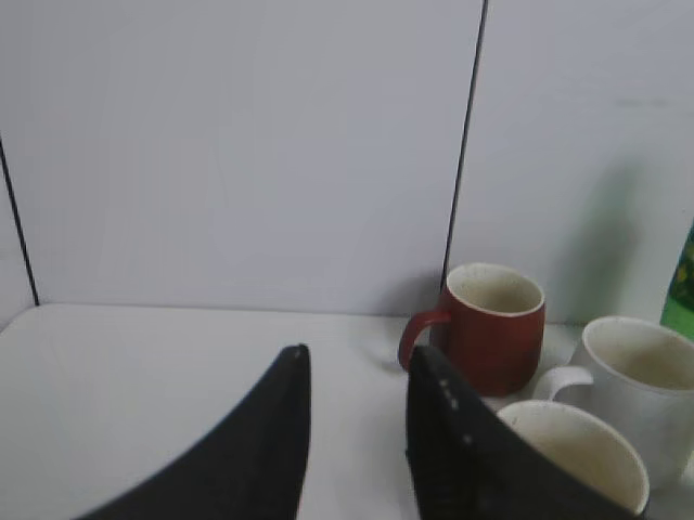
Query: If motion from the handle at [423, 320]'s position to the bottle at [678, 311]'s position continued one more equal step, would it end up to the left or right of the bottle at [678, 311]?
Result: Right
Query: In a photo editor, should I drag the handle left or right to bring it horizontally closer to the bottle at [678, 311]?
Result: Right
